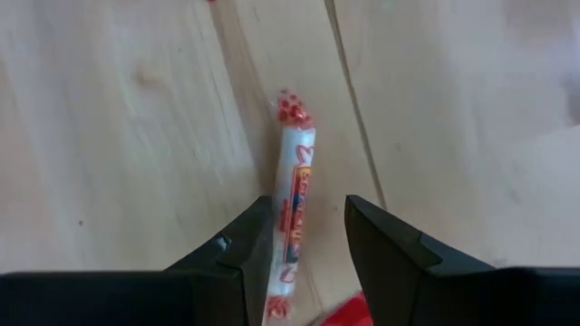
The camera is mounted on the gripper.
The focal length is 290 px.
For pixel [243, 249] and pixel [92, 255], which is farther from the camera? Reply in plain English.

Ranking pixel [243, 249] and pixel [92, 255] by depth, the farther comes out as pixel [92, 255].

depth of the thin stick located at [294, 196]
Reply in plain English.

The range from the camera to the thin stick located at [294, 196] is 4.4 inches.

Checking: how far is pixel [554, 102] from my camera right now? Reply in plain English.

Seen from the camera, pixel [554, 102] lies at a depth of 4.4 inches.

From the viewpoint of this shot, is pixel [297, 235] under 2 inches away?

No.

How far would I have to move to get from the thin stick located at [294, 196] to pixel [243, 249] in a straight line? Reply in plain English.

The estimated distance from pixel [243, 249] to the thin stick located at [294, 196] is 1.8 inches.

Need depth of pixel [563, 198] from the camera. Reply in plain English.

In camera coordinates, pixel [563, 198] has a depth of 4.5 inches.

